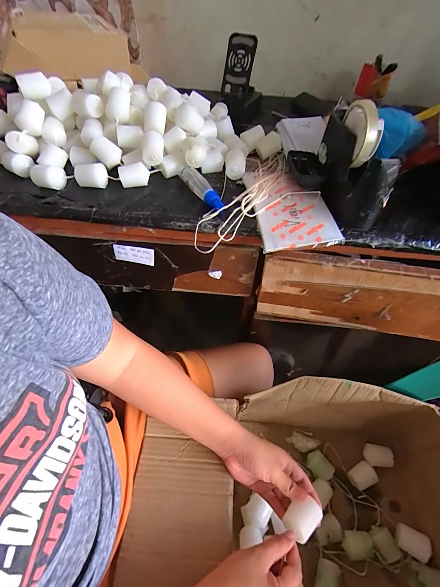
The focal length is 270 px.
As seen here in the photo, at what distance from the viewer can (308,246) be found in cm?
40.1

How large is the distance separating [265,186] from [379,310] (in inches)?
11.10

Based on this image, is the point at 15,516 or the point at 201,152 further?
the point at 201,152

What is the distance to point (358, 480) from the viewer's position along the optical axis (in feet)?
1.65

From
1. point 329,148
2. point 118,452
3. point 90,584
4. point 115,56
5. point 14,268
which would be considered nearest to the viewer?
point 14,268

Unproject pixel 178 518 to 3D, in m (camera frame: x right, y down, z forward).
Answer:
(-0.055, 0.300, 0.357)

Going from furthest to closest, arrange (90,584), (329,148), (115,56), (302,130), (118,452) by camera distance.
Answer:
1. (302,130)
2. (115,56)
3. (329,148)
4. (118,452)
5. (90,584)

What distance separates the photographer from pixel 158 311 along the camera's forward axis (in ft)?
3.88

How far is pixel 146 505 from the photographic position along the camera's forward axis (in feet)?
1.20

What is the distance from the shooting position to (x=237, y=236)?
1.404ft

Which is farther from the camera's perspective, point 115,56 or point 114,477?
point 115,56

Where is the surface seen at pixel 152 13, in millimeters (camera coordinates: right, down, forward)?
(-180, -741, 710)

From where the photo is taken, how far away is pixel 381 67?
26.71 inches

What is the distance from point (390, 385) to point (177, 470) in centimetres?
39.0

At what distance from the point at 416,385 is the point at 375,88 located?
70.6 centimetres

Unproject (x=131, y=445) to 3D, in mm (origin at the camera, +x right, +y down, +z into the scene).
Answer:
(-133, 231, 406)

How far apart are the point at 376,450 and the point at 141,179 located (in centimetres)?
67.6

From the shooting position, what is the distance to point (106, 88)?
1.539 ft

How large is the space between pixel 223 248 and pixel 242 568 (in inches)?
15.93

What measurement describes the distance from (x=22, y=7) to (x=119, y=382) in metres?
0.97

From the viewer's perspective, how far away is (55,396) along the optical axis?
0.764 ft

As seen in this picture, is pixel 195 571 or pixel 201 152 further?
pixel 201 152

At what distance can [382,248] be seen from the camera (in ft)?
1.37
